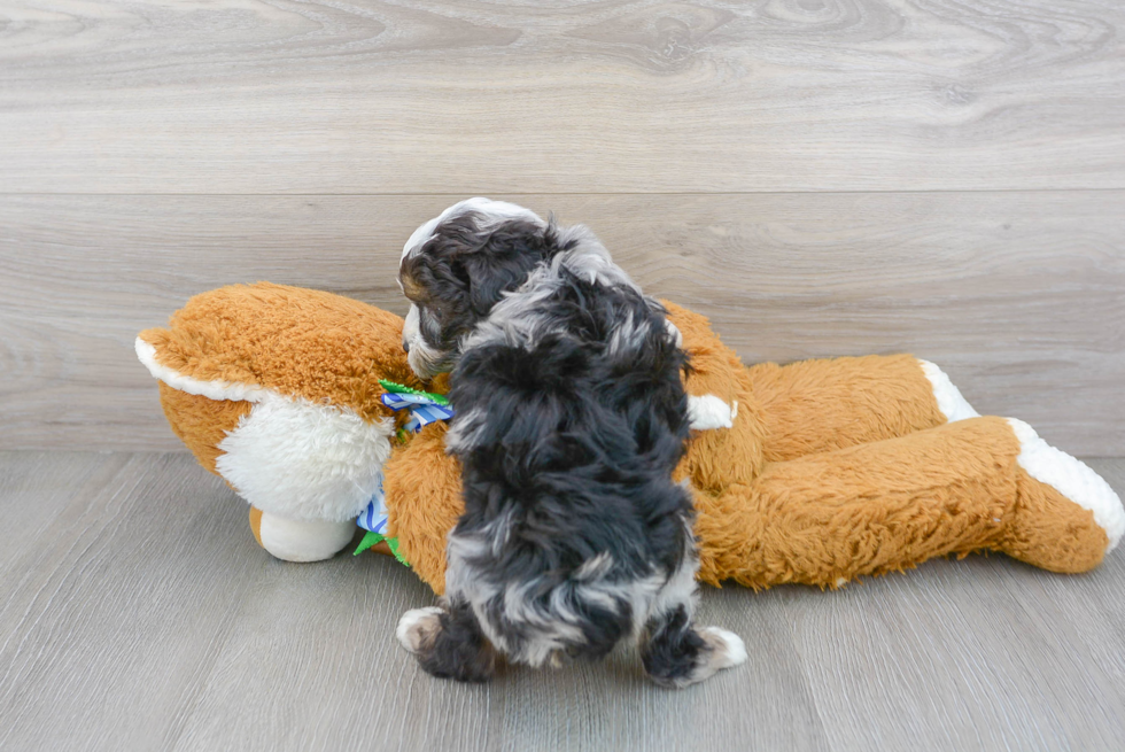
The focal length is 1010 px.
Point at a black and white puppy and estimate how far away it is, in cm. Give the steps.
Location: (556, 454)
Edge pixels: (501, 202), (597, 657)
Span in the image = sqrt((597 - 501)^2 + (657 - 202)^2) = 465 px
True span ≈ 26.0 cm
Distance = focal length * true span / span in the image = 1010 * 26.0 / 465 = 56.5 cm
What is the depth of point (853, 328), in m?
0.82
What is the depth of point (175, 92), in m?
0.77
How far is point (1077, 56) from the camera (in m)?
0.75
